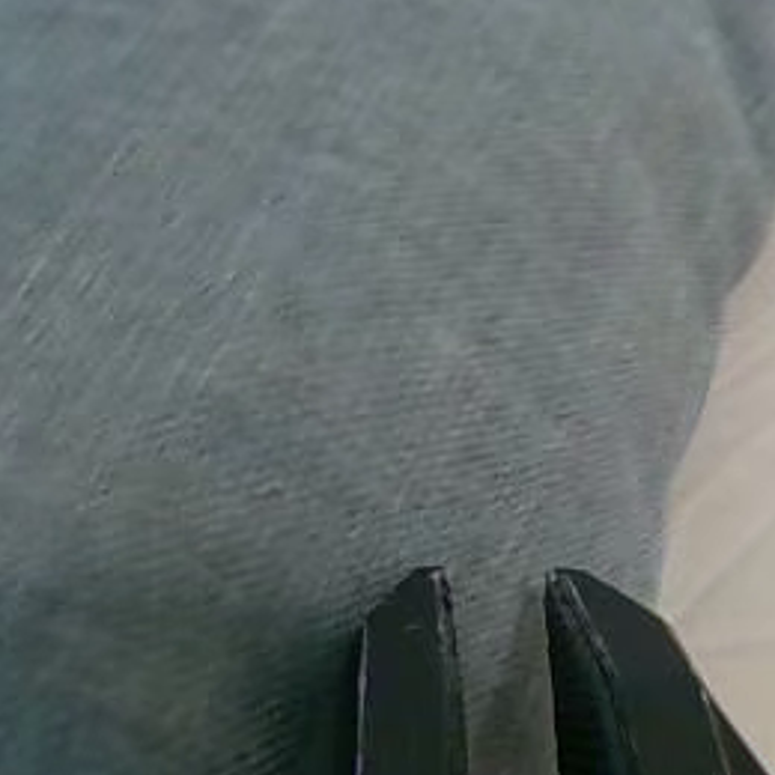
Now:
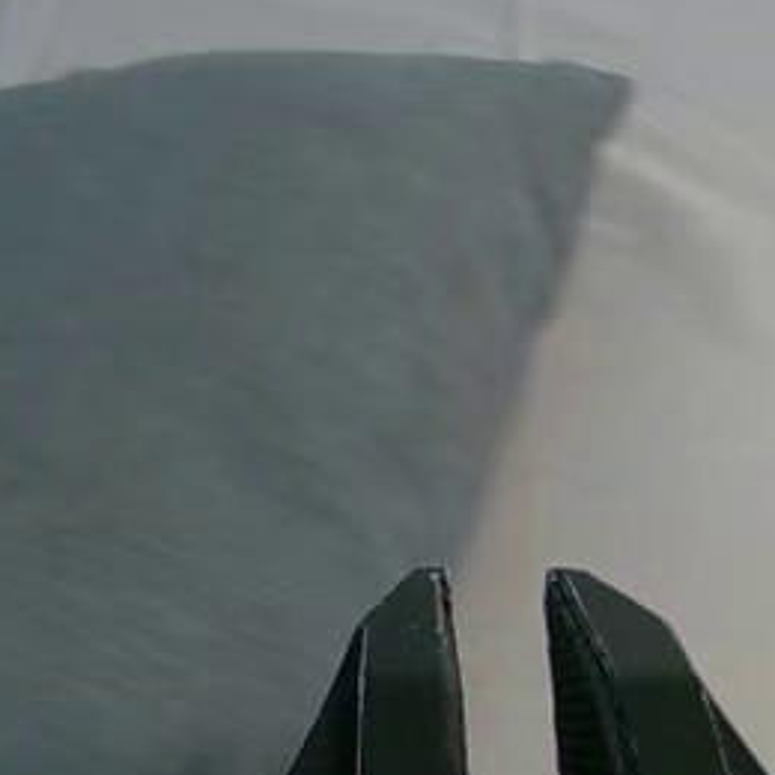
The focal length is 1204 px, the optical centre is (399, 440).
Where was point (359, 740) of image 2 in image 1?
on the gripper
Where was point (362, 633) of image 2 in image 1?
on the gripper
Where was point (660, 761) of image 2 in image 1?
on the gripper
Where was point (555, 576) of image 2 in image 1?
on the gripper
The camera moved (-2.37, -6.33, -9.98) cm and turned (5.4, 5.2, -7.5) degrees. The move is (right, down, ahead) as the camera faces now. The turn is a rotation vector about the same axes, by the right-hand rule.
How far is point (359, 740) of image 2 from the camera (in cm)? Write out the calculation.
Match in image 1: it moves with the camera, so can't triangulate
Estimated depth ≈ 8.3 cm
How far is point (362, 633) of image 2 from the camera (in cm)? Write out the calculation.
Match in image 1: it moves with the camera, so can't triangulate
Estimated depth ≈ 9.7 cm
